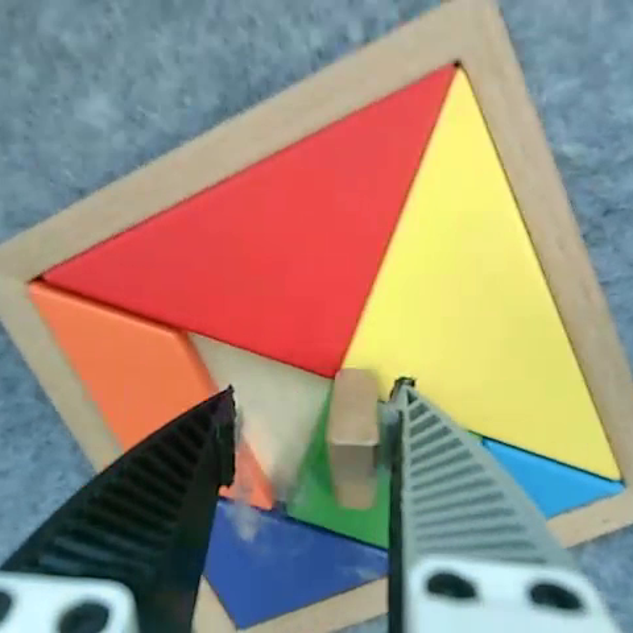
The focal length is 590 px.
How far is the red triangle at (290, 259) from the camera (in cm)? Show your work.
Real span ≈ 4.6 cm
Edges: (244, 170), (341, 357)
Span in the image = √((341 - 244)² + (357 - 170)²) = 211 px
Distance from the camera = focal length · real span / span in the image = 590 · 4.6 / 211 = 12.9 cm
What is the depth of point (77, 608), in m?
0.072
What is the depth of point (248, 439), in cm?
14.3
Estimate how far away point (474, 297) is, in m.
0.127
